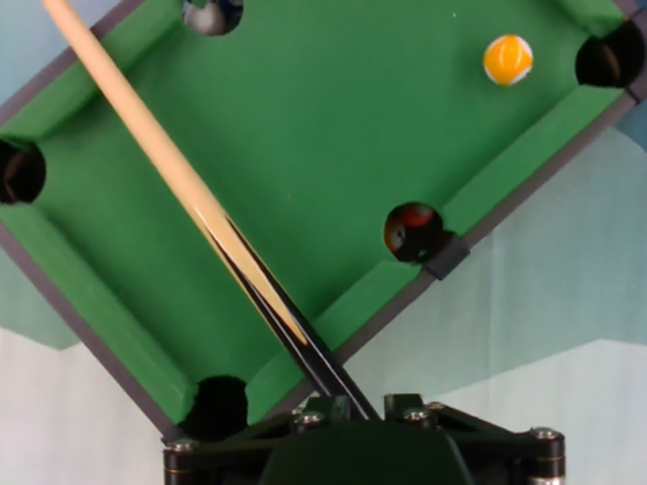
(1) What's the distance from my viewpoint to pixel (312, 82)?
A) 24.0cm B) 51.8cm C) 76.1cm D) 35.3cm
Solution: D
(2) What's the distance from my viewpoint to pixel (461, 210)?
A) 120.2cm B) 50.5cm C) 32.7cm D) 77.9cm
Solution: C
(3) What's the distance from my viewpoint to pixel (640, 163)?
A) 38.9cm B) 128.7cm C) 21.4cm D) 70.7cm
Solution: A
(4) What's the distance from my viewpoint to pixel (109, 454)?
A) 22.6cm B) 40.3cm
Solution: B
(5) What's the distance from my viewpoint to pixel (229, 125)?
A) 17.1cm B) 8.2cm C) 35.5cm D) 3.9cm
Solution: C
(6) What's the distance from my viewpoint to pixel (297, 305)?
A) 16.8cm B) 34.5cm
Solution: B
